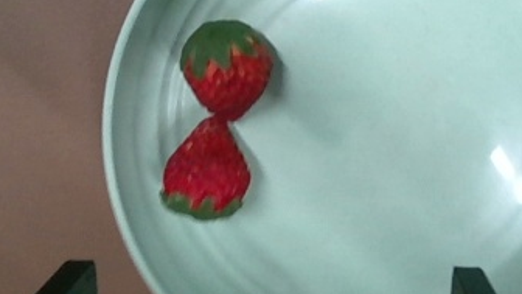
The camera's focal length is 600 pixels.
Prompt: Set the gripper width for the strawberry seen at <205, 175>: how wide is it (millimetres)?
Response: About 29 millimetres across.

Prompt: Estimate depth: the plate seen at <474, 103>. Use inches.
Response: Its depth is about 8.8 inches.

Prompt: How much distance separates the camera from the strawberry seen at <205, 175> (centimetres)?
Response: It's about 21.0 centimetres away.

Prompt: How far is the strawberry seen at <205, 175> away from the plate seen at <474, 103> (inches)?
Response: approx 4.0 inches

